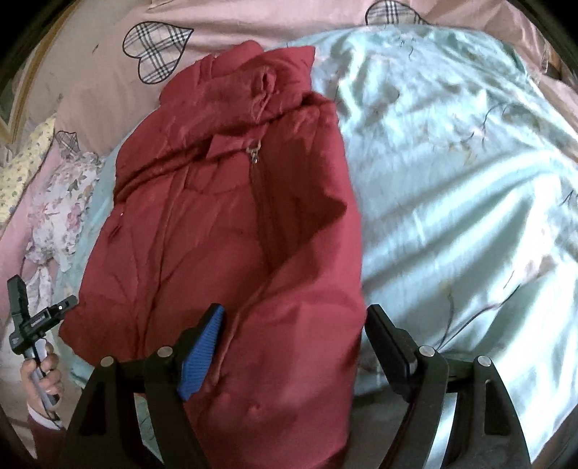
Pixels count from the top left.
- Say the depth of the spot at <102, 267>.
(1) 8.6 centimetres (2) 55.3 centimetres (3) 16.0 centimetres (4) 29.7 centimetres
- 4
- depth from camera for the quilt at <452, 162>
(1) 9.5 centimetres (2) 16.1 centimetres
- 2
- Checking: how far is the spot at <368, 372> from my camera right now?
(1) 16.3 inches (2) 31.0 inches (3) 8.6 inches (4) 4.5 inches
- 4
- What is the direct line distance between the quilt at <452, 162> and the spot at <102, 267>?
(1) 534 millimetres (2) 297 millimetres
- 1
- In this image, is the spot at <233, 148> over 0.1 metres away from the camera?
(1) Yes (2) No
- 1
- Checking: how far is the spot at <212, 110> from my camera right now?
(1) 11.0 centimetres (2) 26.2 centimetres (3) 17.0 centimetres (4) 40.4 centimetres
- 2
